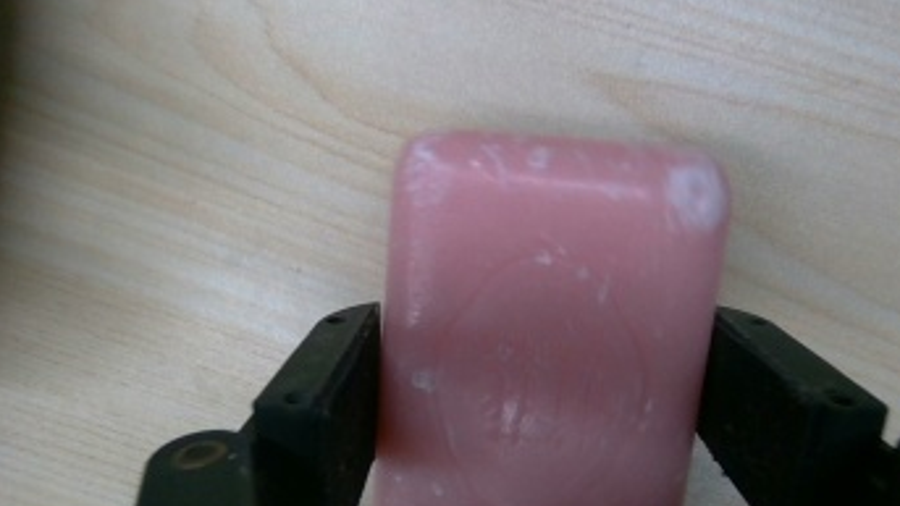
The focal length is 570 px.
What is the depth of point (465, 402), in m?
0.085
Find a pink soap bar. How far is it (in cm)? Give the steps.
Pixel: (560, 234)
Edge pixels: (383, 341), (700, 383)
Size in pixels = √((700 − 383)² + (383 − 341)²) = 320 px
Physical size ≈ 4.7 cm
Distance from the camera = focal length × physical size ÷ size in pixels = 570 × 4.7 ÷ 320 = 8.4 cm
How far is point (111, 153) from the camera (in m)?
0.118
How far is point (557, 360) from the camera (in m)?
0.083
